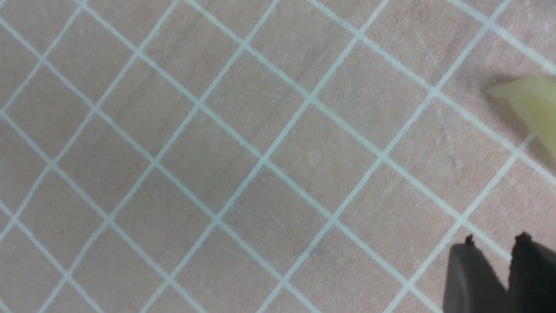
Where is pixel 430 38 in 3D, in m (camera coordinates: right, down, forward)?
(0.078, -0.060, 0.244)

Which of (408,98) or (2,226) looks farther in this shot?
(2,226)

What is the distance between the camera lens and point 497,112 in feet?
0.761

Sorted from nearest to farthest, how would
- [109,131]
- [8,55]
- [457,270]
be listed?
[457,270], [109,131], [8,55]

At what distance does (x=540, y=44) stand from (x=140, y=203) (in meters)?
0.224

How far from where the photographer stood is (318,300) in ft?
0.803

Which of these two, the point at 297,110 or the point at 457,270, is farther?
the point at 297,110

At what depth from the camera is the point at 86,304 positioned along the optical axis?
27.6 centimetres

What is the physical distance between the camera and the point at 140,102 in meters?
0.282

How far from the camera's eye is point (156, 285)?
0.876ft

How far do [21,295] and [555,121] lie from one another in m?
0.296

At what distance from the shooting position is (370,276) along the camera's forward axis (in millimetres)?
239

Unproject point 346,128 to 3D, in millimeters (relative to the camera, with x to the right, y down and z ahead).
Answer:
(36, -15, 250)

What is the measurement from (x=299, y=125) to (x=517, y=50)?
0.375 ft

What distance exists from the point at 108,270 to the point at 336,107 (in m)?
0.155

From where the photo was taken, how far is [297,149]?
255 mm

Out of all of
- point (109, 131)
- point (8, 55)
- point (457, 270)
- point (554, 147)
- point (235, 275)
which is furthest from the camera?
point (8, 55)

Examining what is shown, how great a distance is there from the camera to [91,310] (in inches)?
10.83

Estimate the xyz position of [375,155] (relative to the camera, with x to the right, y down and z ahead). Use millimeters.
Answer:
(50, -1, 245)

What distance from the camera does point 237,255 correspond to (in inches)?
10.15

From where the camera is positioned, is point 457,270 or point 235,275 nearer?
point 457,270

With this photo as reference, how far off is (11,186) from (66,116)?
54 millimetres

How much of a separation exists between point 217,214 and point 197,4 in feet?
0.390
